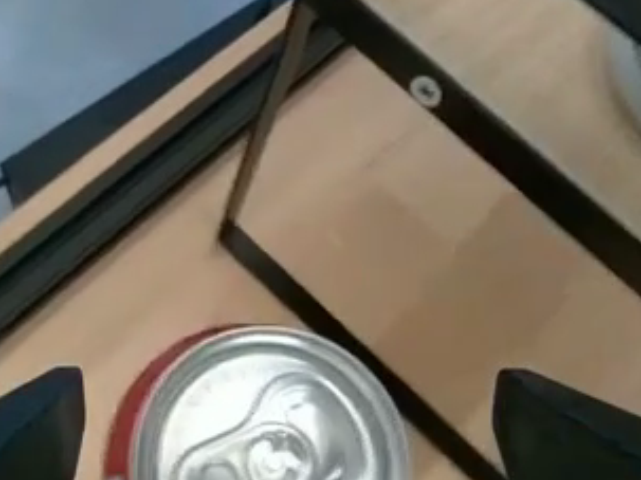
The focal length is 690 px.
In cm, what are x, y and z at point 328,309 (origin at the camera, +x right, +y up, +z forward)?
(0.2, -2.8, 27.6)

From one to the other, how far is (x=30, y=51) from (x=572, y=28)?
129.6cm

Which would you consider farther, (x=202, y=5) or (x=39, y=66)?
(x=202, y=5)

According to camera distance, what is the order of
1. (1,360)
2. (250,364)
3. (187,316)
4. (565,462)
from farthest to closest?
(187,316)
(1,360)
(250,364)
(565,462)

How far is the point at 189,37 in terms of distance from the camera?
1.374 metres

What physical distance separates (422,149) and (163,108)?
0.388 ft

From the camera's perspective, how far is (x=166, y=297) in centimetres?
25.9

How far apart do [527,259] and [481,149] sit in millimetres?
170

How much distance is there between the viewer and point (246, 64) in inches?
11.27

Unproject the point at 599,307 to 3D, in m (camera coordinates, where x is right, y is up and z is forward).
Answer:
(0.118, -0.029, 0.310)

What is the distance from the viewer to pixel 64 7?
4.323 ft

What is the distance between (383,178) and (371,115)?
0.032m

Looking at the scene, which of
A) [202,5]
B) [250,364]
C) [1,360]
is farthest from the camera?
[202,5]

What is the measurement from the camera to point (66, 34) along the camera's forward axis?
1.294 metres

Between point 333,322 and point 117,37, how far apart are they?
1.207 m

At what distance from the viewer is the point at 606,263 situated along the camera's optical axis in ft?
0.494

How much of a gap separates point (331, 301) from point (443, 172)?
0.084 meters

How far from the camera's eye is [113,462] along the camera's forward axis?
129 mm

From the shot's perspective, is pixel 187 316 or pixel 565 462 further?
pixel 187 316

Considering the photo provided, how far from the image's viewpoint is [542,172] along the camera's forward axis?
5.69 inches

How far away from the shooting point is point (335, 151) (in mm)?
306

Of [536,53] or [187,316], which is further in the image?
[187,316]

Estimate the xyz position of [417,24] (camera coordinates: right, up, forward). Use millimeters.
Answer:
(19, 44, 145)
